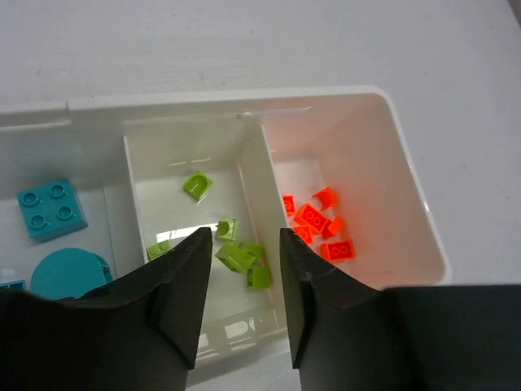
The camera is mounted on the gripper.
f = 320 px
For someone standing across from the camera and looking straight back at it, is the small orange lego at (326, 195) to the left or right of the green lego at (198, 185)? left
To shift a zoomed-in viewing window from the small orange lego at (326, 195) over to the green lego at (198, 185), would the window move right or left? left
